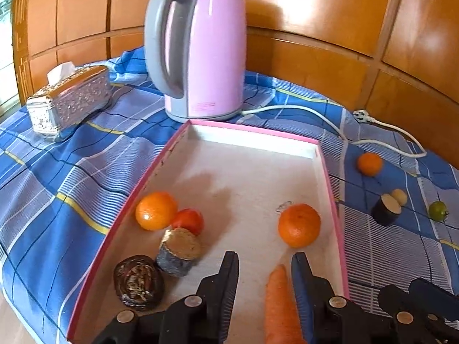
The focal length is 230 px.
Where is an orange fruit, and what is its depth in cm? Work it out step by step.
Pixel: (299, 223)
Edge pixels: (278, 225), (320, 225)
Size in the image = 320 - 278 = 42 px
Actual size ~ 3.8 cm
Depth = focal length * actual size / size in the image = 230 * 3.8 / 42 = 20.8 cm
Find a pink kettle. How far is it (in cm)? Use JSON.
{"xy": [195, 17], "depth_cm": 22.5}
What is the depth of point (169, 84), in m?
0.267
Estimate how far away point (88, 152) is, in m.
0.262
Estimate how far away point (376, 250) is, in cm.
22.8
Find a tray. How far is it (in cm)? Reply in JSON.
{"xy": [235, 173], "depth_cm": 26.9}
